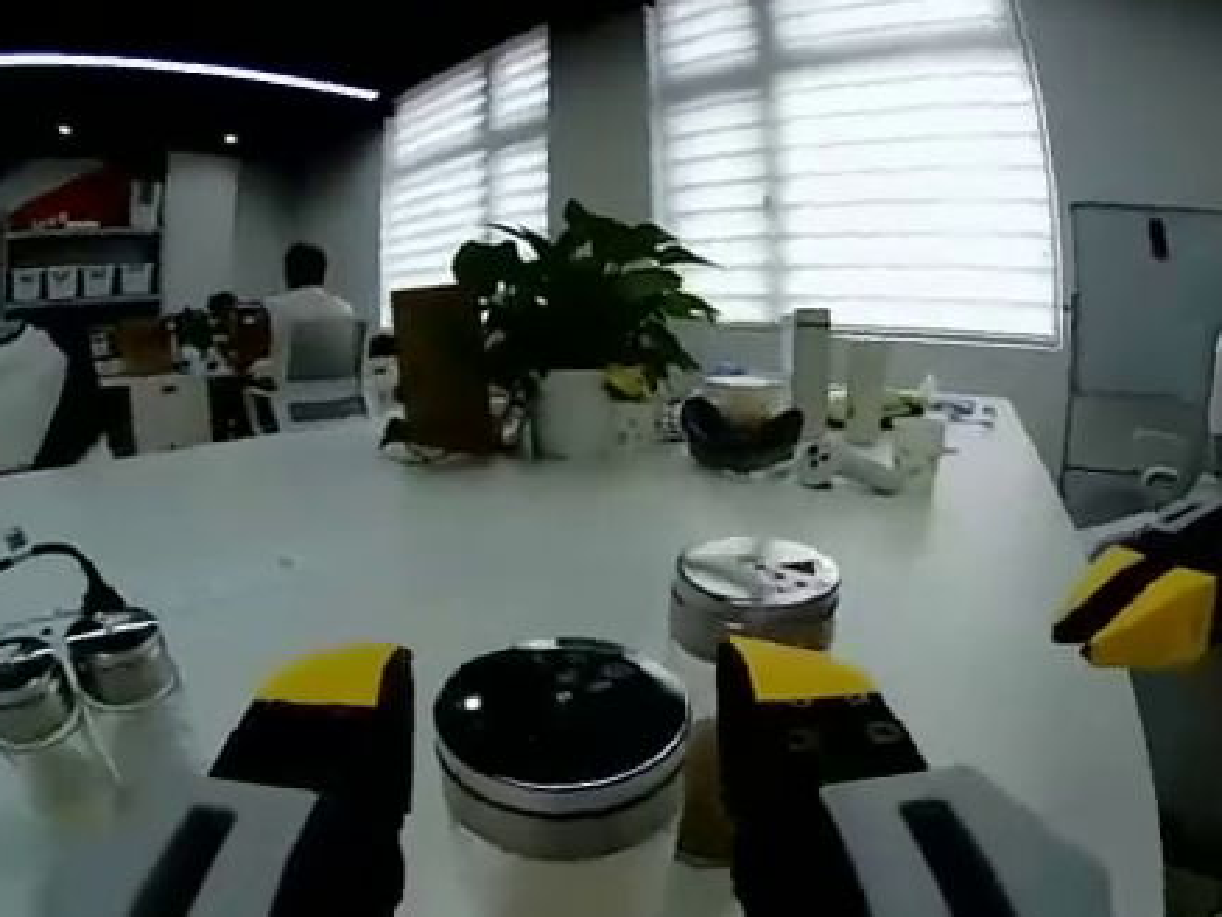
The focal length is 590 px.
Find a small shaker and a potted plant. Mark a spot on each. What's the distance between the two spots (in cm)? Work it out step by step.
Small shaker: at (124, 669), depth ≈ 14.7 cm
Potted plant: at (580, 306), depth ≈ 80.5 cm
Difference across the image ≈ 27.5 cm
Depth difference = 80.5 - 14.7 = 65.8 cm
Straight-line distance = sqrt(difference across the image^2 + depth difference^2) = sqrt(27.5^2 + 65.8^2) = 71.3 cm
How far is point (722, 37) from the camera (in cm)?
225.5
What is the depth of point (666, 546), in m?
0.499
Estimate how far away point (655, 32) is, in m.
2.475
